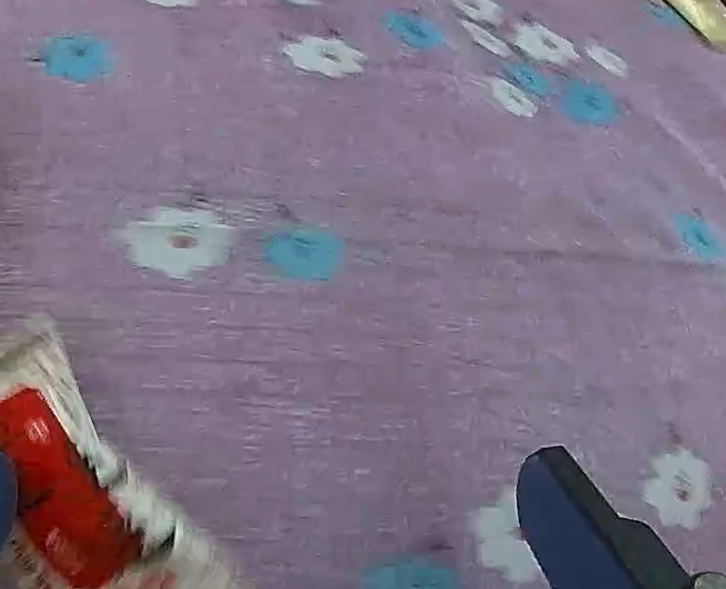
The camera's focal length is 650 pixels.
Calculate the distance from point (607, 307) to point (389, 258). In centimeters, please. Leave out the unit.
6.8
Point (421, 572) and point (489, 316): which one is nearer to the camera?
point (421, 572)
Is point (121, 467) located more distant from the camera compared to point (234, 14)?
No
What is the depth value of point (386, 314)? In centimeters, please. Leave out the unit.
16.3
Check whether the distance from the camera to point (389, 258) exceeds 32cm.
No
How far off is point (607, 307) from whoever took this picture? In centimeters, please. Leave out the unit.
18.4
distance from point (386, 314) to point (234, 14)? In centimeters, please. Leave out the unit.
13.2
